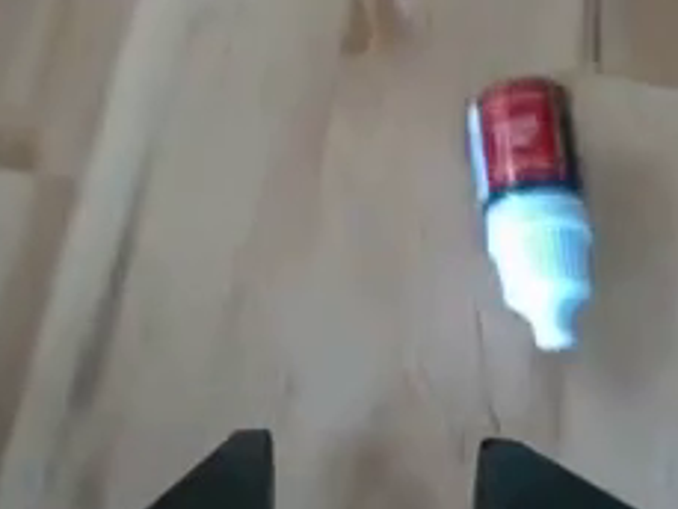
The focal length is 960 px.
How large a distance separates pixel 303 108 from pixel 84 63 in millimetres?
46

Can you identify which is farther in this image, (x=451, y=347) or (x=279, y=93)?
(x=279, y=93)

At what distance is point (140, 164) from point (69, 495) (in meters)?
0.065

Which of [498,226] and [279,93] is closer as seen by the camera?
[498,226]

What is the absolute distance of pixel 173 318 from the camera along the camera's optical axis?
17.3cm

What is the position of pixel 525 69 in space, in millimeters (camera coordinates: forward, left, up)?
(199, -38, 37)

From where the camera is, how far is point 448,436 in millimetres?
166

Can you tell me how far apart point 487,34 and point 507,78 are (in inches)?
0.46

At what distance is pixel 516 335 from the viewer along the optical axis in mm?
174

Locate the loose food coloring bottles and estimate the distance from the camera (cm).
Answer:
(525, 152), 17.6 cm

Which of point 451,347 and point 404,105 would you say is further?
point 404,105

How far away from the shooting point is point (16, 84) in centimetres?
19.3

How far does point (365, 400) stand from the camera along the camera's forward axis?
16.8 cm

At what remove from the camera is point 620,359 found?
0.173m

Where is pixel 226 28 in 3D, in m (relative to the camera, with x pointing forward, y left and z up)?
(0.201, 0.024, 0.046)

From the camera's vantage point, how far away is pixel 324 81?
19.6 cm

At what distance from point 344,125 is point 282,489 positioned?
0.240 feet

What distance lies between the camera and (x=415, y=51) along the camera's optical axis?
7.88 inches
